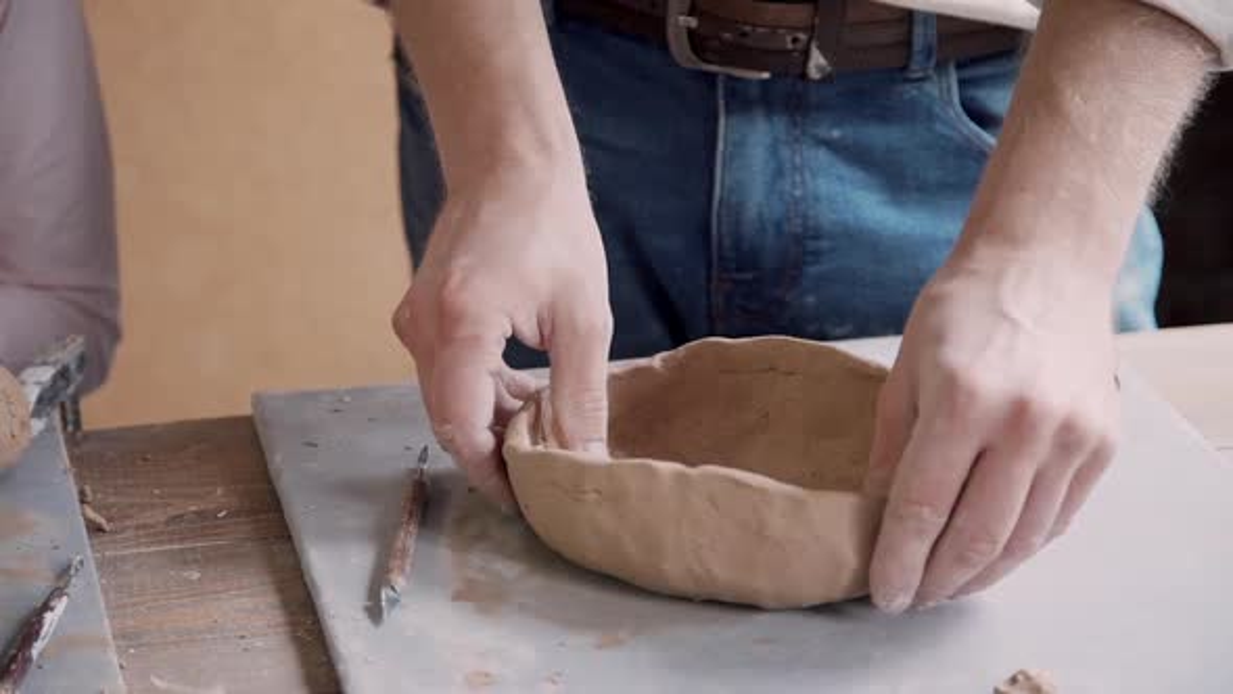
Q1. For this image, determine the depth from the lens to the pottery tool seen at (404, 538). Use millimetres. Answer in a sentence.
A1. The pottery tool seen at (404, 538) sits about 1085 mm away.

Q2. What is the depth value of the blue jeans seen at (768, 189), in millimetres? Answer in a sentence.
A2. The camera is 1300 mm from the blue jeans seen at (768, 189).

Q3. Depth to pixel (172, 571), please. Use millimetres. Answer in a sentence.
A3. The camera is 1082 mm from pixel (172, 571).

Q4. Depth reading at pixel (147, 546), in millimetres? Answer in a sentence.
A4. The camera is 1101 mm from pixel (147, 546).

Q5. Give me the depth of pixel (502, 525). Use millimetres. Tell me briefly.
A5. 1111 mm, roughly.

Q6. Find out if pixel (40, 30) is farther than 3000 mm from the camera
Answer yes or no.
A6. No

